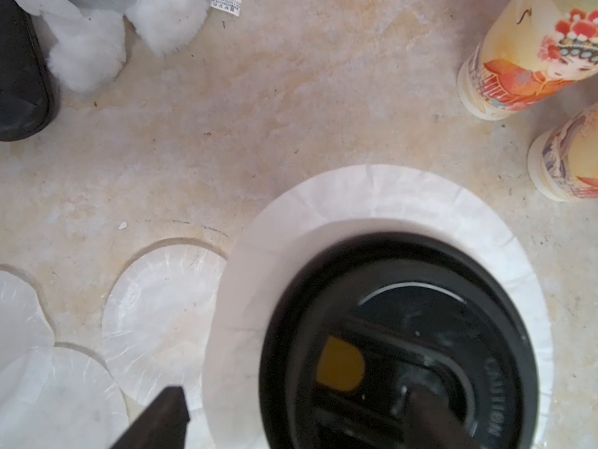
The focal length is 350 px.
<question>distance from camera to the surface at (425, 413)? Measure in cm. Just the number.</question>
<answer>8.3</answer>
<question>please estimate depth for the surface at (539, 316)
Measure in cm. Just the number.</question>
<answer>12.3</answer>
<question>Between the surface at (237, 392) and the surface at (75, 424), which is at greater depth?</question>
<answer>surface at (75, 424)</answer>
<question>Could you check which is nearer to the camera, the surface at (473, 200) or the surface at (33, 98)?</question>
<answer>surface at (473, 200)</answer>
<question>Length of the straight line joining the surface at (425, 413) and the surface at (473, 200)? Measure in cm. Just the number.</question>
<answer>6.9</answer>
